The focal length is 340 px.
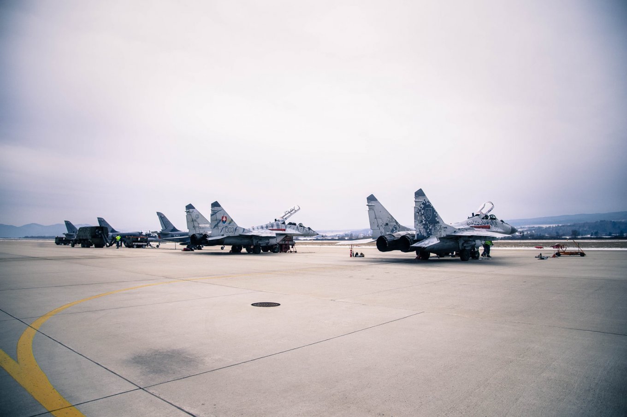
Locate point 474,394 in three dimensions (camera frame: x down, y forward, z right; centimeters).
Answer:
(201, 370, 174)

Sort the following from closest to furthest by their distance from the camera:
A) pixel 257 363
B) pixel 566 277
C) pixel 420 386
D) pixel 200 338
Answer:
pixel 420 386 → pixel 257 363 → pixel 200 338 → pixel 566 277

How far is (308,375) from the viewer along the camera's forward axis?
421 centimetres

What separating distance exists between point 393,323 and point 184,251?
3672 cm

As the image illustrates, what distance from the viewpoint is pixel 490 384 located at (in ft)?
12.9

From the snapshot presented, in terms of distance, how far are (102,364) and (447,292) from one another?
8.97 metres

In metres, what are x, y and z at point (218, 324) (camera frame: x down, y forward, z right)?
(2.25, 6.64, -1.85)

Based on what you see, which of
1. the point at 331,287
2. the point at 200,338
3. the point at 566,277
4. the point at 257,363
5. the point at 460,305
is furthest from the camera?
the point at 566,277

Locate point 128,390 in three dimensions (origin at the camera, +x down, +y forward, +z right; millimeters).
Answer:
(2014, 3789, -2047)

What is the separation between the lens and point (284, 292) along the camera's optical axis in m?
10.3

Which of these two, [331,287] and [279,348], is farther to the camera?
[331,287]

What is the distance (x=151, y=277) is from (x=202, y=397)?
39.0 feet

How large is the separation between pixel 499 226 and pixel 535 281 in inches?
623

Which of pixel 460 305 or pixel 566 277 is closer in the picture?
pixel 460 305

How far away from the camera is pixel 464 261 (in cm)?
2277

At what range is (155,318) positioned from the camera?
7148 millimetres

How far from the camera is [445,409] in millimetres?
3365

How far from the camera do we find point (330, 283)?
12484 millimetres

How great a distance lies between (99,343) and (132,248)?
1952 inches

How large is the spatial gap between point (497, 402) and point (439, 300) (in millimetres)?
5813

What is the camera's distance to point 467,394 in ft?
12.1

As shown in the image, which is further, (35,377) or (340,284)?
(340,284)

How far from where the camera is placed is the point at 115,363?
15.0 feet
